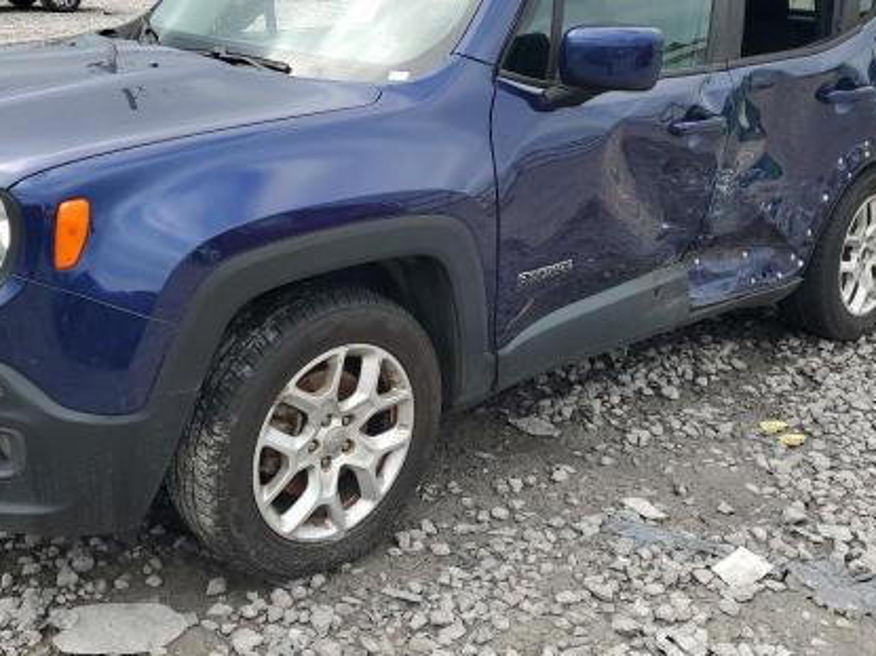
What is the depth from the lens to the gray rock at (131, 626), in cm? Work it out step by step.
Opposite edges: (58, 630), (189, 627)
True size parallel to the image plane: about 32.0 cm
Size in the image = sqrt((189 - 58)^2 + (630 - 627)^2) = 131 px
Focal length: about 1080 px
Depth = focal length * true size / size in the image = 1080 * 32.0 / 131 = 263.8 cm
